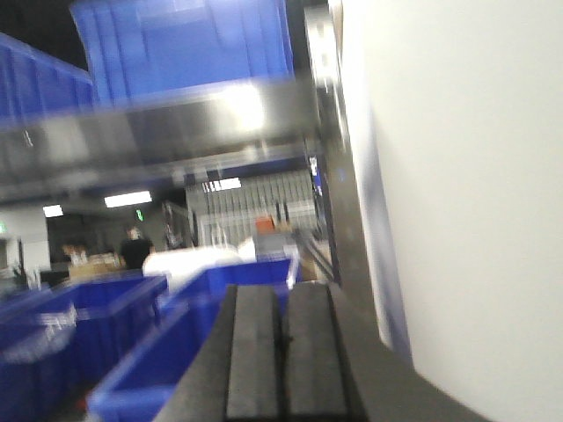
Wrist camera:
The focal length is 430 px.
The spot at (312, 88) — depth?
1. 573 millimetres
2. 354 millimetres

1. 573 millimetres

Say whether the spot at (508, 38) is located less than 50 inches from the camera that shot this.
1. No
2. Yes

2. Yes

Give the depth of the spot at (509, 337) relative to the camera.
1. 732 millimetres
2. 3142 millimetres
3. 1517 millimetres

1. 732 millimetres

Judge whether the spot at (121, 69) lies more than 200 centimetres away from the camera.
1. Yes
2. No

2. No

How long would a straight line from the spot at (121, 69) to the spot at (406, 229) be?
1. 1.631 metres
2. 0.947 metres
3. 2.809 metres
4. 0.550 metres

4. 0.550 metres

